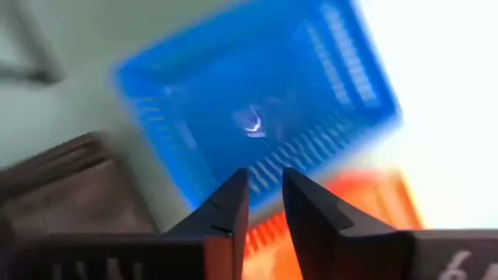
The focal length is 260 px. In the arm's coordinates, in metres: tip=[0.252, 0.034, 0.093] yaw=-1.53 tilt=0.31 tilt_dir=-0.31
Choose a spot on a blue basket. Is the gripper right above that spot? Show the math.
Blue basket: at (258, 94)
Spot straight below the gripper: (247, 153)
Error right in the picture ≈ 0.010 m
Error up in the picture ≈ 0.049 m
Picture right, in the arm's axes = (cos(yaw), sin(yaw)) = (cos(-1.53), sin(-1.53)) = (0.041, -0.999)
Picture up, in the arm's axes = (-sin(yaw), cos(yaw)) = (0.999, 0.041)
Move = error right * picture right + error up * picture up = 0.010 * (0.041, -0.999) + 0.049 * (0.999, 0.041) = (0.049, -0.008) m
New position = tip + move = (0.252, 0.034) + (0.049, -0.008) = (0.301, 0.026) m
Length of the move = sqrt(0.049^2 + (-0.008)^2) = 0.050 m
Lined up (within 0.02 m)? 0.050 >= 0.02, so no
